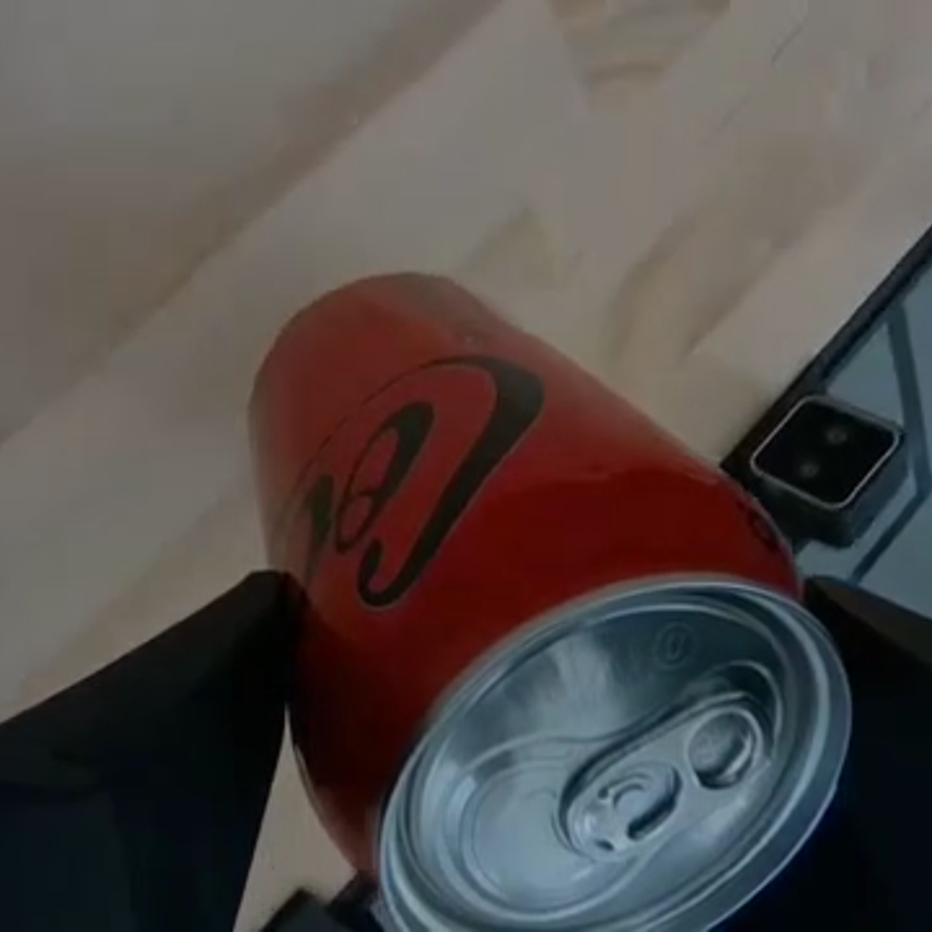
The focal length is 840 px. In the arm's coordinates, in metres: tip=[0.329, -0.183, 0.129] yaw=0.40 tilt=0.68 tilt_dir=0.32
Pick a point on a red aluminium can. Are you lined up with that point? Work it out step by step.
Red aluminium can: pixel (482, 560)
Where the gripper would land if lowered vertically: (565, 620)
Error right in the image: about -0.022 m
Error up in the image: about 0.021 m
Image right, in the arm's axes = (cos(yaw), sin(yaw)) = (cos(0.40), sin(0.40)) = (0.921, 0.389)
Image up, in the arm's axes = (-sin(yaw), cos(yaw)) = (-0.389, 0.921)
Move = error right * image right + error up * image up = -0.022 * (0.921, 0.389) + 0.021 * (-0.389, 0.921) = (-0.028, 0.011) m
New position = tip + move = (0.329, -0.183) + (-0.028, 0.011) = (0.301, -0.172) m
Length of the move = sqrt((-0.028)^2 + 0.011^2) = 0.030 m
Lined up (within 0.02 m)? 0.030 >= 0.02, so no
